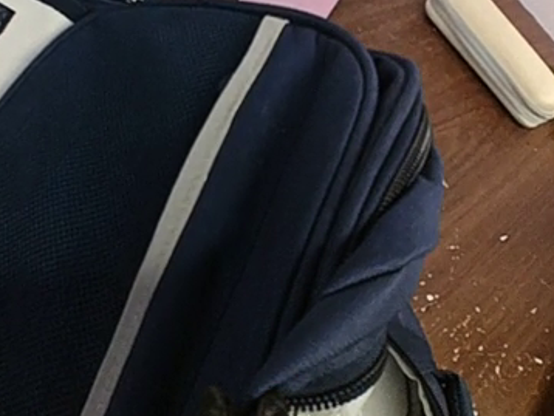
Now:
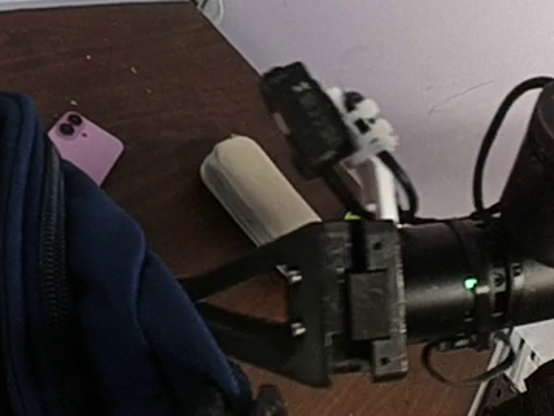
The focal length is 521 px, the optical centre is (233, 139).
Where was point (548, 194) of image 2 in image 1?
moved
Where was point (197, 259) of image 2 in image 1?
[431, 82]
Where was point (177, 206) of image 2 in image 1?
[407, 34]
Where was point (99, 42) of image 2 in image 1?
out of view
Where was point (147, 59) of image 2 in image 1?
out of view
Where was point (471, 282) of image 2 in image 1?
out of view
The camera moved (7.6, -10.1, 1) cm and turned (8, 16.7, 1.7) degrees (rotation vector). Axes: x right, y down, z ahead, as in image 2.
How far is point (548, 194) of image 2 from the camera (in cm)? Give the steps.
Same point in image 1: it moved, so can't triangulate
Depth ≈ 16.7 cm
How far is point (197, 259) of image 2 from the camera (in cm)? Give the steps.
Same point in image 1: (431, 82)
Lens distortion: too large to triangulate
Depth ≈ 47.8 cm
